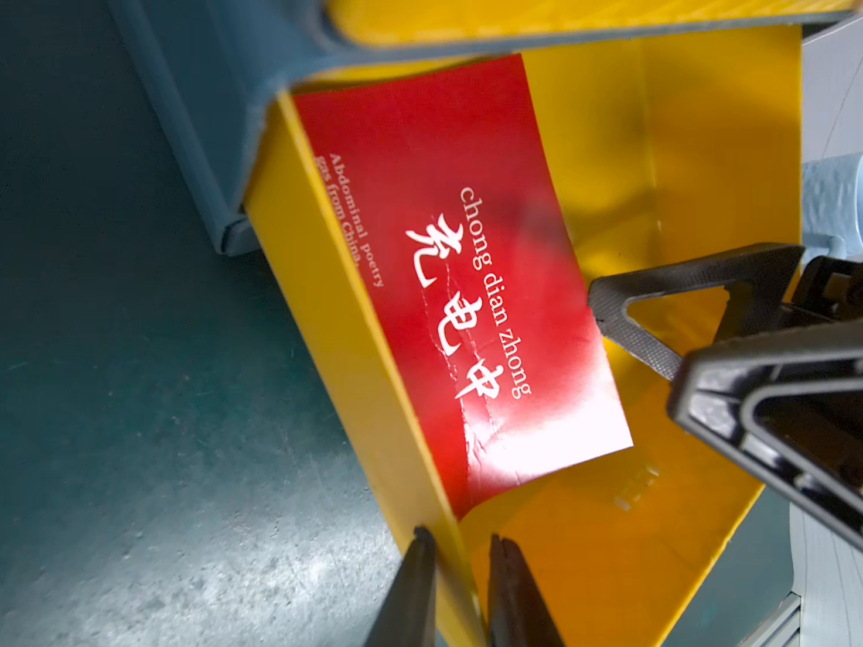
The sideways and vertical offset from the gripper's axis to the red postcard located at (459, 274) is 0.3 cm left and 5.3 cm up.
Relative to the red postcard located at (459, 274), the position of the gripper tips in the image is lower.
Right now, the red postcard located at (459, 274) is 7.1 cm from the gripper tips.
